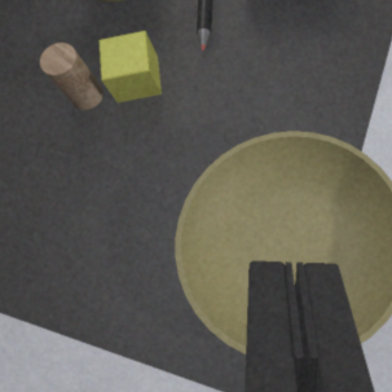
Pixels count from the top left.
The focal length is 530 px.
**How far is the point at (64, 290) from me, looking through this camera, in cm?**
Along the camera's viewing axis, the point at (64, 290) is 30.0 cm out.

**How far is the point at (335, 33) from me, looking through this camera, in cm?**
Along the camera's viewing axis, the point at (335, 33) is 31.6 cm out.

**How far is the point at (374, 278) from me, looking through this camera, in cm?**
Along the camera's viewing axis, the point at (374, 278) is 25.6 cm out.

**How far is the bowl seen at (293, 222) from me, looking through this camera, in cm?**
Along the camera's viewing axis, the bowl seen at (293, 222) is 28.0 cm out.

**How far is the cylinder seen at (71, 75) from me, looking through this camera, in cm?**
Along the camera's viewing axis, the cylinder seen at (71, 75) is 30.1 cm out.

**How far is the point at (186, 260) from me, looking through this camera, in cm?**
Along the camera's viewing axis, the point at (186, 260) is 26.8 cm out.

